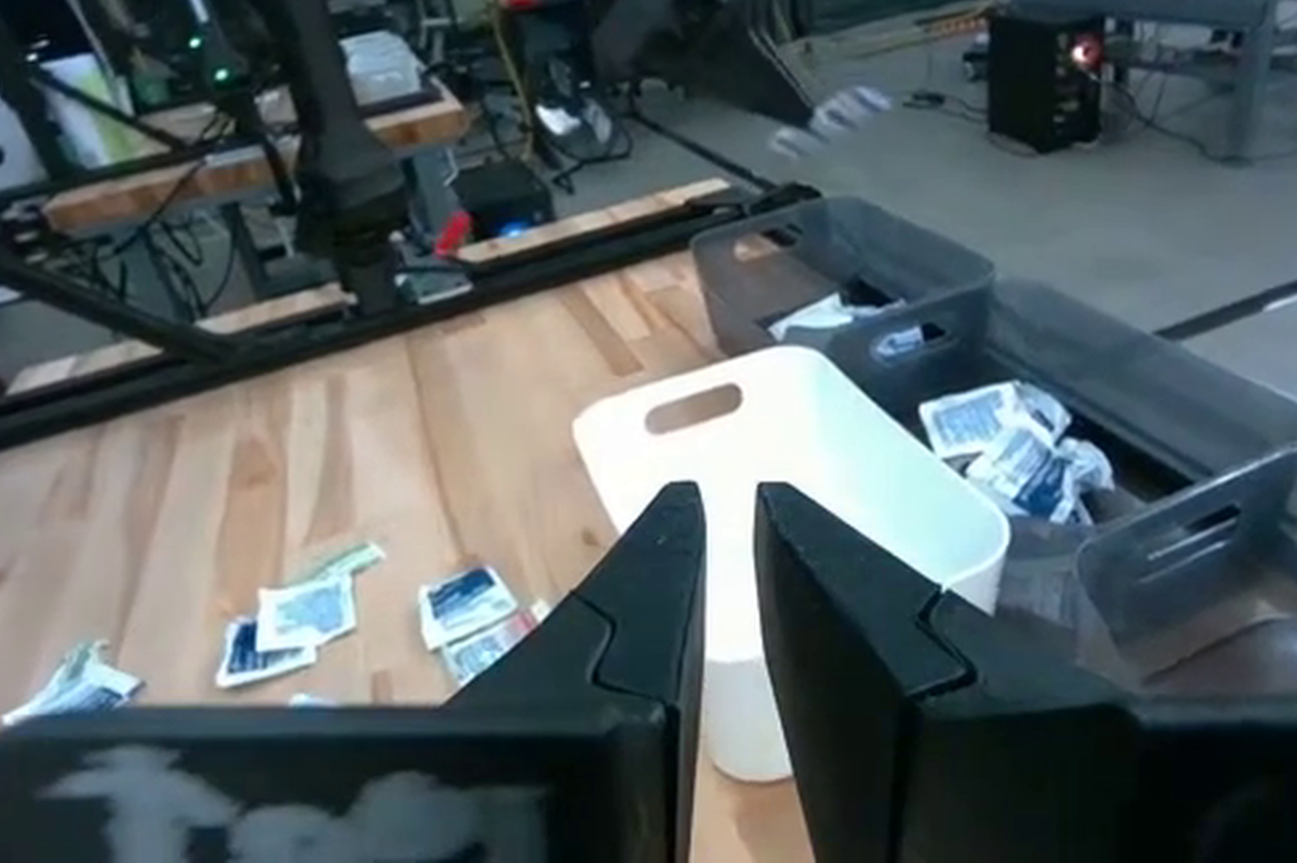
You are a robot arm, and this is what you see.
Query: Quick one: is the dark computer tower at (1044,43) under 0.2 m wide?
a: Yes b: No
Result: b
